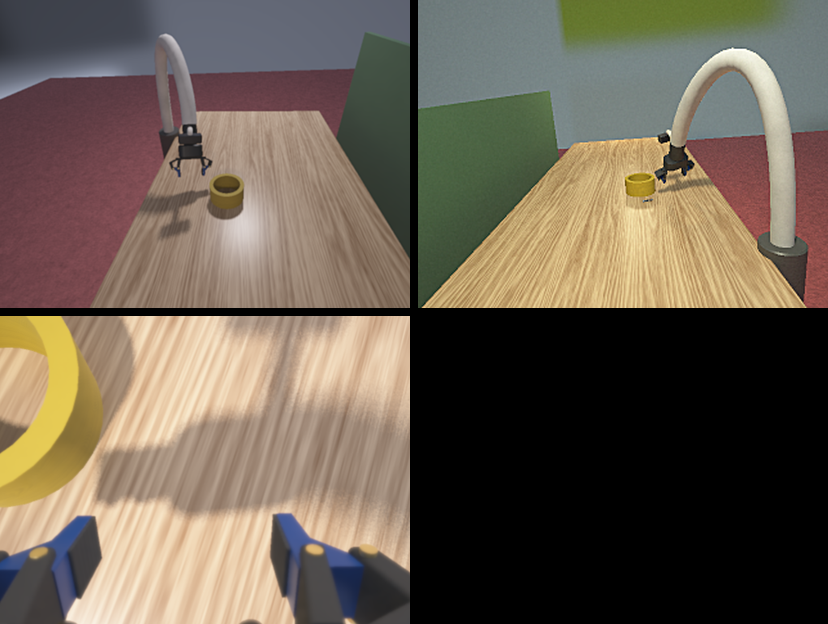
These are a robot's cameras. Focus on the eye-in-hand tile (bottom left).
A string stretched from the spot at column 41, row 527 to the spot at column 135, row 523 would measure 5 cm.
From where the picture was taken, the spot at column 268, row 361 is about 18 cm away.
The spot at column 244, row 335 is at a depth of 18 cm.
